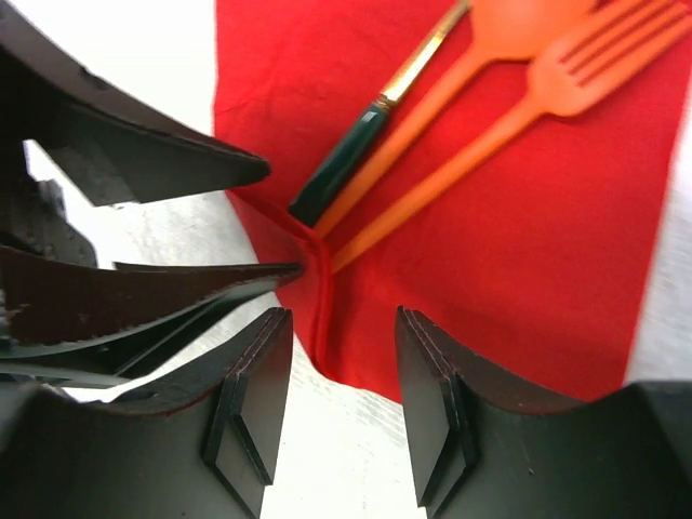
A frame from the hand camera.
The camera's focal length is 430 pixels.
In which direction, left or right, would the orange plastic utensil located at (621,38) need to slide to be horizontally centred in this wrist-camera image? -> Left.
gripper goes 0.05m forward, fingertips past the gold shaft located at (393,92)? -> No.
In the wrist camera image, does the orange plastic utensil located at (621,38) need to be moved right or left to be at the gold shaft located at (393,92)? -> Left.
